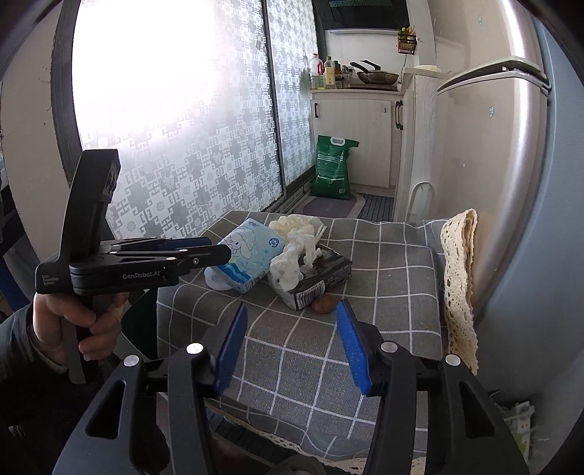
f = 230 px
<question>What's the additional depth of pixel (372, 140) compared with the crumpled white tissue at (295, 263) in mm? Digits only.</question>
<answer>1070</answer>
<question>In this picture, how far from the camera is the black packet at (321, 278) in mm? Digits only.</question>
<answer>205</answer>
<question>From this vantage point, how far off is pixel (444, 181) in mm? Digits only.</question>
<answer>435</answer>
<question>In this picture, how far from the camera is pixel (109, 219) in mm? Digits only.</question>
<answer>417</answer>
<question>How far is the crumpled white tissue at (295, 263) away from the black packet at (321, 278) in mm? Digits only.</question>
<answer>36</answer>
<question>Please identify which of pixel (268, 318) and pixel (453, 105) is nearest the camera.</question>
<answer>pixel (268, 318)</answer>
